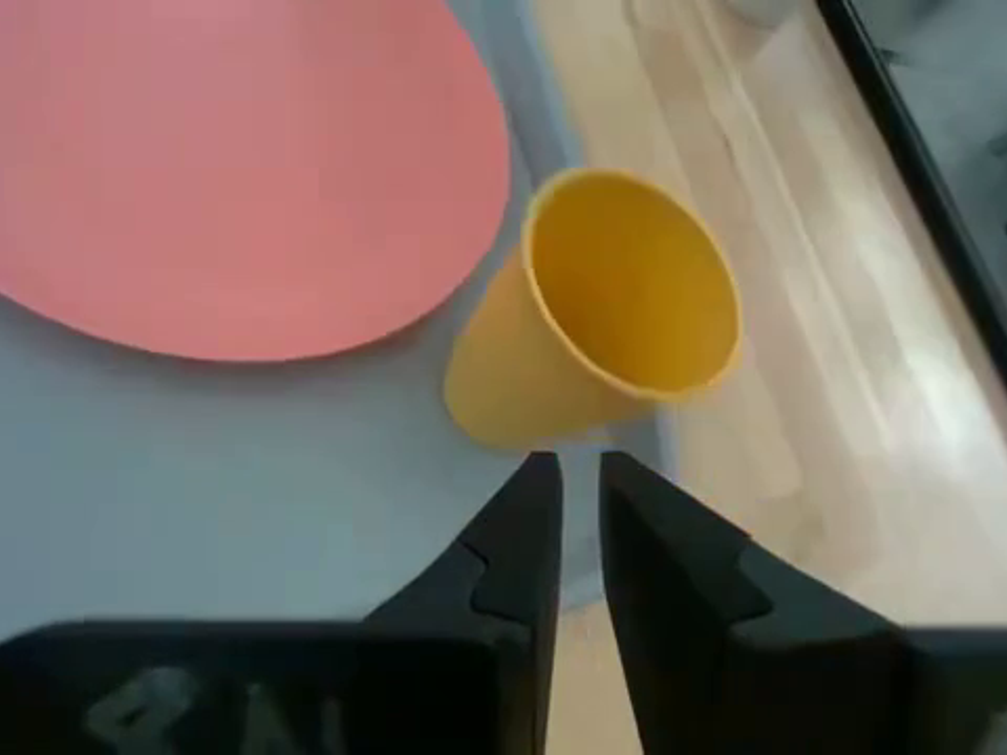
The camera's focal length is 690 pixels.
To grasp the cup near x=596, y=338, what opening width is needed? It measures about 7.4 cm.
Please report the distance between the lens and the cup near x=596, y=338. Looks like 27.7 cm.
